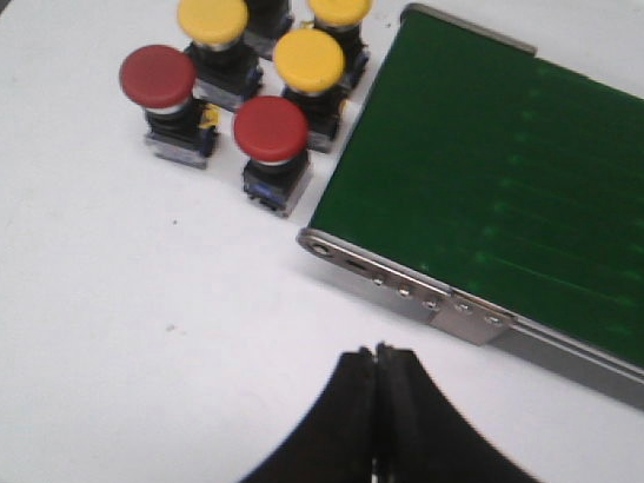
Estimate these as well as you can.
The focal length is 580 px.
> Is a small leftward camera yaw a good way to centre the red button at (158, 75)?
yes
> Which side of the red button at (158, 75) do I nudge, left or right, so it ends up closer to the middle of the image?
left
